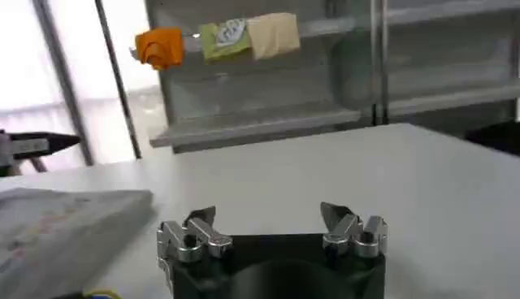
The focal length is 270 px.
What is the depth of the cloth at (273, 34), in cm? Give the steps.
True span ≈ 18.7 cm
Opposite edges: (251, 40), (297, 29)
Span in pixels = √((297 - 251)² + (40 - 29)²) = 47 px
Distance = focal length · true span / span in pixels = 270 · 18.7 / 47 = 107.4 cm
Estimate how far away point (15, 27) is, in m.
1.603
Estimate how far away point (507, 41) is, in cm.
141.3
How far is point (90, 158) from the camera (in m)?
1.807
